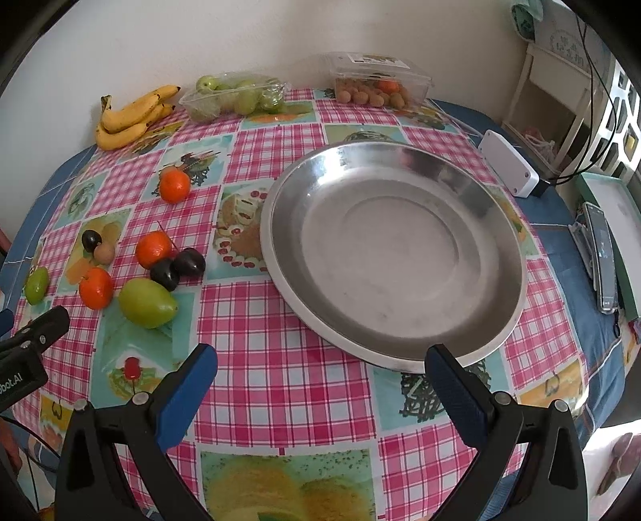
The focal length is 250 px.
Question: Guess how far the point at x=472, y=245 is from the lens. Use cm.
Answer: Approx. 20.7 cm.

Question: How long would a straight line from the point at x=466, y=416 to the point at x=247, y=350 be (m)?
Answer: Approx. 0.141 m.

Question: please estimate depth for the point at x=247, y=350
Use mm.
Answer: Approx. 162 mm.

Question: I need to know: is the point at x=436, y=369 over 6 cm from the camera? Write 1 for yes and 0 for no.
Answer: 1

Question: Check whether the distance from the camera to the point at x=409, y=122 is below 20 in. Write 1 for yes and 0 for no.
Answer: 1

